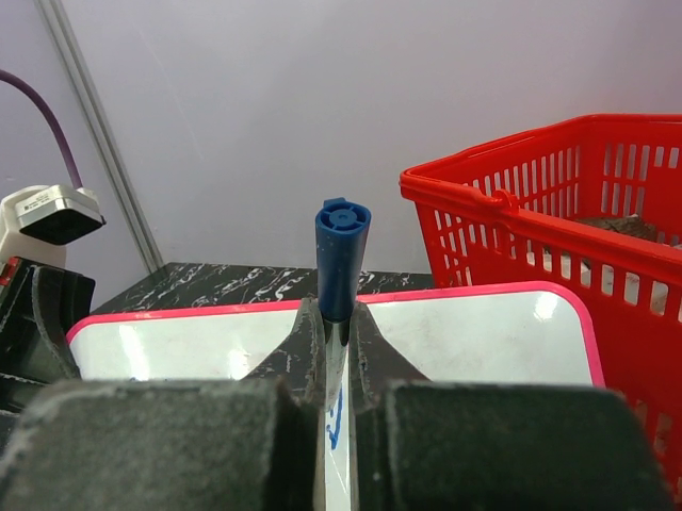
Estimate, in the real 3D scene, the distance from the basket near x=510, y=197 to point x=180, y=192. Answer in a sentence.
In the real scene, the basket near x=510, y=197 and point x=180, y=192 are separated by 29.0 inches, point to point.
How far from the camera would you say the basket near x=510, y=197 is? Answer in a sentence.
The camera sees the basket near x=510, y=197 at a depth of 12.1 inches.
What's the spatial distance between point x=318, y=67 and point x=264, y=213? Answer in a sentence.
Measured in 3D, the distance from point x=318, y=67 to point x=264, y=213 is 11.5 inches.
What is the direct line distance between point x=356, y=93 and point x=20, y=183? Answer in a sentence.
The actual distance between point x=356, y=93 and point x=20, y=183 is close to 24.1 inches.
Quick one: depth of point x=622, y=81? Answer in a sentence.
Along the camera's viewing axis, point x=622, y=81 is 19.7 inches out.
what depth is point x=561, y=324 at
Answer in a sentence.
Along the camera's viewing axis, point x=561, y=324 is 8.9 inches out.
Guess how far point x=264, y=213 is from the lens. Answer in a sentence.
Point x=264, y=213 is at a depth of 31.9 inches.
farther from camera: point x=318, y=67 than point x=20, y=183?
no
